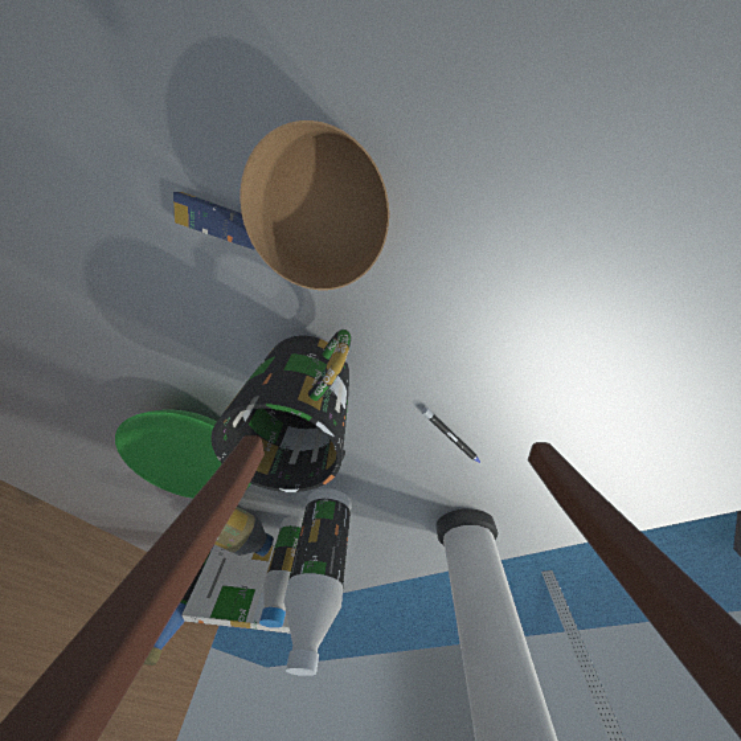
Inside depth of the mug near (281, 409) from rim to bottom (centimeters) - 10.4 centimeters
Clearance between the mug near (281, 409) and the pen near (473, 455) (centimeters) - 8.7 centimeters
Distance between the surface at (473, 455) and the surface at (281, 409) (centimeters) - 25.7 centimeters
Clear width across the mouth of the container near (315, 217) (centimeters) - 8.9 centimeters
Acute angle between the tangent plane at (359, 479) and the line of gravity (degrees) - 90°
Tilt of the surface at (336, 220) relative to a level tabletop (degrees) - 0°
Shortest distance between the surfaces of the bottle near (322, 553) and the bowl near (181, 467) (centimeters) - 8.8 centimeters
